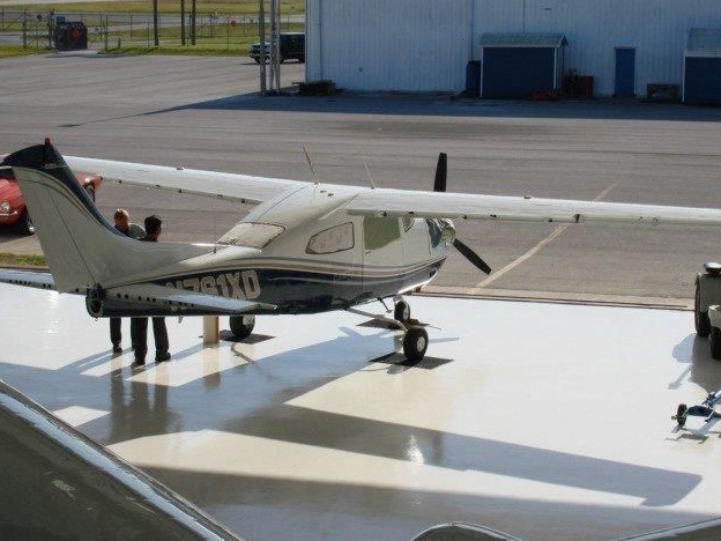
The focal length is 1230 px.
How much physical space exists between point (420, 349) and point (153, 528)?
15328 millimetres

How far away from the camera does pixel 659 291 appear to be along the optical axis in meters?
20.4

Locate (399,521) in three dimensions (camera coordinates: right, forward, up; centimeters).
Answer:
(35, 1093, -224)

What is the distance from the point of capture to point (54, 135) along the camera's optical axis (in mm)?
42347

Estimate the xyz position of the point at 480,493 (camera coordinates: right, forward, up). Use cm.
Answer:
(115, 1174, -213)

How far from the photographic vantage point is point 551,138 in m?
43.2

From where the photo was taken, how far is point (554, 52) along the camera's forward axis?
55.4 metres

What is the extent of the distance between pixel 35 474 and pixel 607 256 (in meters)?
22.6

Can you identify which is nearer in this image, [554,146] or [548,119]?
[554,146]

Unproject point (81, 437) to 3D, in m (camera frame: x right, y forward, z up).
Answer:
(-0.32, 1.41, -0.19)

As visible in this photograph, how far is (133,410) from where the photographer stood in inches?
569

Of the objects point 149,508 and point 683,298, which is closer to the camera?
point 149,508

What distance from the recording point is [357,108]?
2113 inches

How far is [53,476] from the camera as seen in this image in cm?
133

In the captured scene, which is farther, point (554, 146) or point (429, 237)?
point (554, 146)

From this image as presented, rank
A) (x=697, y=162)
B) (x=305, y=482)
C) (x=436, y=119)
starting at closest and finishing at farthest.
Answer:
(x=305, y=482) < (x=697, y=162) < (x=436, y=119)

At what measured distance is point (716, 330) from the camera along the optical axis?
639 inches

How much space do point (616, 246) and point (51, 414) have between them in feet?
76.7

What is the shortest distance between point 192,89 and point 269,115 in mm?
11778

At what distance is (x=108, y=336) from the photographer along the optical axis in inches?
709

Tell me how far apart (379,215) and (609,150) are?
25.4 m

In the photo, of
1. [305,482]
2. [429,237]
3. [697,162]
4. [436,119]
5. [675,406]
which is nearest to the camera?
[305,482]

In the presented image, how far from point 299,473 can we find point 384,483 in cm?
89
